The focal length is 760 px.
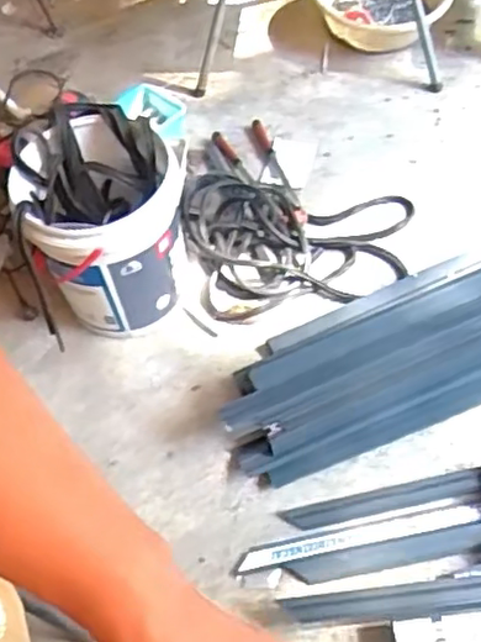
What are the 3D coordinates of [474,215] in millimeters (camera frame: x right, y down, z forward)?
(542, -245, 1750)

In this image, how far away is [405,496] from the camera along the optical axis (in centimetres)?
140.7

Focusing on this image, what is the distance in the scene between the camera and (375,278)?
1.661 meters

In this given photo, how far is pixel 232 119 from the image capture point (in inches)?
78.15

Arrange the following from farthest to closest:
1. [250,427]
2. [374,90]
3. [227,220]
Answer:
1. [374,90]
2. [227,220]
3. [250,427]

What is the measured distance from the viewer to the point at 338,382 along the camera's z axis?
4.629 ft

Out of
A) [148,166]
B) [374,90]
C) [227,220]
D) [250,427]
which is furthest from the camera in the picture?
[374,90]

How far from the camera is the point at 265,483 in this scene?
143.3 centimetres

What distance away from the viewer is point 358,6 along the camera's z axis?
216.0 cm

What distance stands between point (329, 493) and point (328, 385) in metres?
0.201

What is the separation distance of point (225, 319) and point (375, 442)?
0.421 metres

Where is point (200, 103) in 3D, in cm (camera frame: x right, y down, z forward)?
(-10.7, -58.5, 201.8)

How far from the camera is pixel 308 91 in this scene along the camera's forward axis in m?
2.026

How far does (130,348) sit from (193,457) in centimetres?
28.1

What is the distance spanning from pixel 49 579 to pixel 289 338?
122.2cm

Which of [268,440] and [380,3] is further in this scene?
[380,3]

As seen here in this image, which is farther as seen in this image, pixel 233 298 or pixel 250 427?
pixel 233 298

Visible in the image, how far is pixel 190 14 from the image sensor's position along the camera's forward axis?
2.333 m

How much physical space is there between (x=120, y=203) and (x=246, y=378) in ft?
1.515

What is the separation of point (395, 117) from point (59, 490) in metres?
1.806

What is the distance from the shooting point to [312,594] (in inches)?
51.65

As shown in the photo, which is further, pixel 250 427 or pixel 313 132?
pixel 313 132

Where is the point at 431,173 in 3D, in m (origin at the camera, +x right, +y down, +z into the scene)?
(0.468, -0.363, 1.851)
